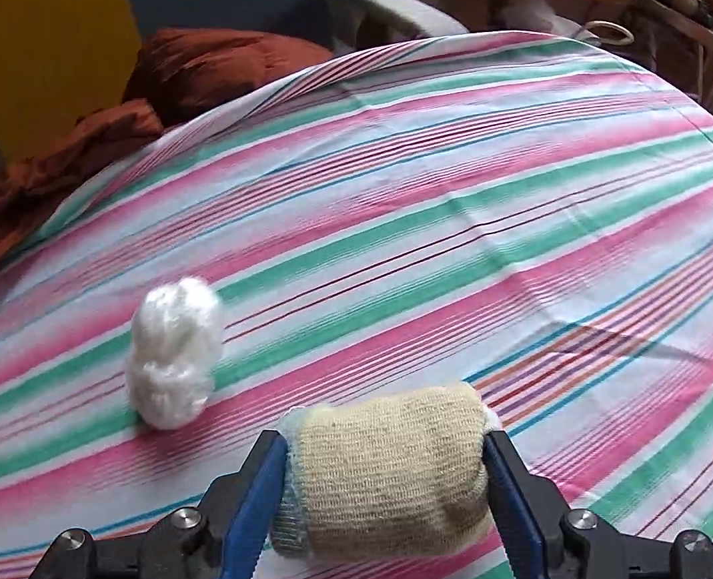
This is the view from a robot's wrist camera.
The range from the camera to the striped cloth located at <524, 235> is 22.6 cm.
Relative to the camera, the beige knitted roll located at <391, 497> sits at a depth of 10.3 cm.
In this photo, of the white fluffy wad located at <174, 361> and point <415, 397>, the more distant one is the white fluffy wad located at <174, 361>.
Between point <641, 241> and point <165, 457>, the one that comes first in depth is point <165, 457>.
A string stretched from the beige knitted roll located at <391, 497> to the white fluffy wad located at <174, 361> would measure 11.4 cm.
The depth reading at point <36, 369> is 19.8 cm.
